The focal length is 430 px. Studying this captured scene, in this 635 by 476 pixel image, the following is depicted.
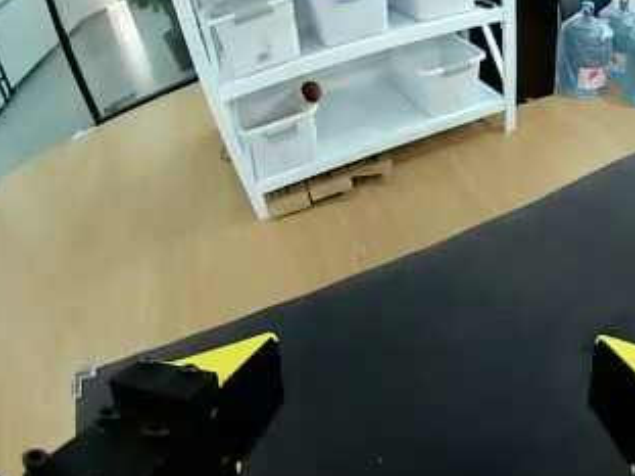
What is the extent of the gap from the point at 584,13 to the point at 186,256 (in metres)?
1.977

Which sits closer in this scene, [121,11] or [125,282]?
[125,282]

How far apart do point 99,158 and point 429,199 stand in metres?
2.018

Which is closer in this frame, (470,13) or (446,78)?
(470,13)

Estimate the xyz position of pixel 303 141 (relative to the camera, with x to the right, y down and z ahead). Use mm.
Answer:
(-57, -337, 1512)

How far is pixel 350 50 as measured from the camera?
1.284m

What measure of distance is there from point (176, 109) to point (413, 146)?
1610mm

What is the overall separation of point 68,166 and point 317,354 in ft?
8.801

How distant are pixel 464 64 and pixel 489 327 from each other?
4.418ft

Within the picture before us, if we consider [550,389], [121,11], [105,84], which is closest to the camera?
[550,389]

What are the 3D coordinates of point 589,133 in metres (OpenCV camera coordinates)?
(1.108, -0.421, 1.480)

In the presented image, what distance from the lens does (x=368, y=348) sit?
38.8cm

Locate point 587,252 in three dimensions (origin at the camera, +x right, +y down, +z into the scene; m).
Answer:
(0.273, 0.021, 0.380)

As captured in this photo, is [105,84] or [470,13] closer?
[470,13]

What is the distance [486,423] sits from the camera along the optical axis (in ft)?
1.004

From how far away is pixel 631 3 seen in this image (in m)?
1.663

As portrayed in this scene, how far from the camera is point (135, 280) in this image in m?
1.593

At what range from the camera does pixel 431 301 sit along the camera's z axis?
15.80 inches

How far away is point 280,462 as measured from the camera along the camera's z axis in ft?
1.095

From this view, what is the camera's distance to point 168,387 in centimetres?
8.2

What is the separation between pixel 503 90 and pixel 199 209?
136.3cm

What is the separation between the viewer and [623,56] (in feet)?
4.826

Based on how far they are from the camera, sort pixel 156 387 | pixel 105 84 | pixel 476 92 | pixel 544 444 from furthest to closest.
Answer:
pixel 105 84 > pixel 476 92 > pixel 544 444 > pixel 156 387
